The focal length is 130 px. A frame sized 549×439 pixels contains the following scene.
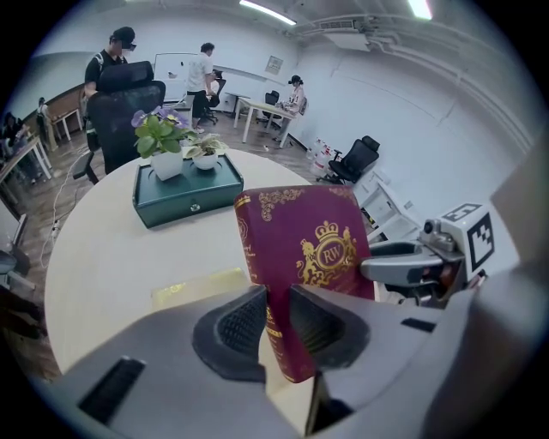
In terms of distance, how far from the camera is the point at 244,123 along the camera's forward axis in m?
3.239

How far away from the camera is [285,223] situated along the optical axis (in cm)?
11.4

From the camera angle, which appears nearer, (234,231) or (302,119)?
(234,231)

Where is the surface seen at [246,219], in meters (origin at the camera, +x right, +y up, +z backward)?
(-0.025, 0.000, -0.109)

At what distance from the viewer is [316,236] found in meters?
0.119

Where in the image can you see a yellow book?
(196, 287)

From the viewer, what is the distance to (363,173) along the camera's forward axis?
1.991 meters

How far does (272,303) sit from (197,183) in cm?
28.5

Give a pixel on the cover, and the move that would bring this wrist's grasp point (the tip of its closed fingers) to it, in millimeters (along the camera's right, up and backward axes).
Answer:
(309, 249), offset (24, 26, -6)

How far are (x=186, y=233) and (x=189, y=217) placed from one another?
0.045 metres

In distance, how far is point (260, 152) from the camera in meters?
2.288

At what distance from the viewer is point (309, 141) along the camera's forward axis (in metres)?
3.104

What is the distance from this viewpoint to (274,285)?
0.345ft

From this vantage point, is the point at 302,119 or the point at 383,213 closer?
the point at 383,213

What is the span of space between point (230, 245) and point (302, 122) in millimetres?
4135

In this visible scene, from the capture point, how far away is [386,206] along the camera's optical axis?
1.872 metres

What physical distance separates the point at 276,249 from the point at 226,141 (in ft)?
9.107

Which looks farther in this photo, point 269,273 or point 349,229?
point 349,229

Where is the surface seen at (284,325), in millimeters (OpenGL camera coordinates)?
(8, -99, -101)
